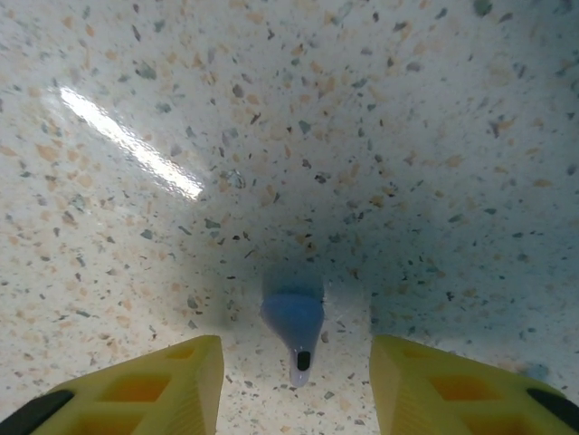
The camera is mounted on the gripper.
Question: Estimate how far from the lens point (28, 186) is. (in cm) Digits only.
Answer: 8.8

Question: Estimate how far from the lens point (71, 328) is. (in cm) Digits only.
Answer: 10.5

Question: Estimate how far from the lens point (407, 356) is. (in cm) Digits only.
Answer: 7.7

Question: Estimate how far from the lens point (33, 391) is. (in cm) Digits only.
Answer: 11.6

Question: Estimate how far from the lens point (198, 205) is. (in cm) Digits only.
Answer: 8.8

